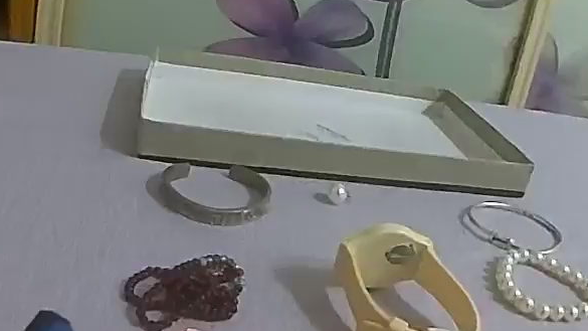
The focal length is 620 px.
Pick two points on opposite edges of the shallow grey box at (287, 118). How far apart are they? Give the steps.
True size ≈ 31.2 cm
Opposite edges: (139, 102), (512, 143)
Size in the image = √((512 − 139)² + (143 − 102)²) = 375 px
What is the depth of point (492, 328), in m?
0.299
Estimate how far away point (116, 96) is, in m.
0.483
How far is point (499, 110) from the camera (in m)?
0.712
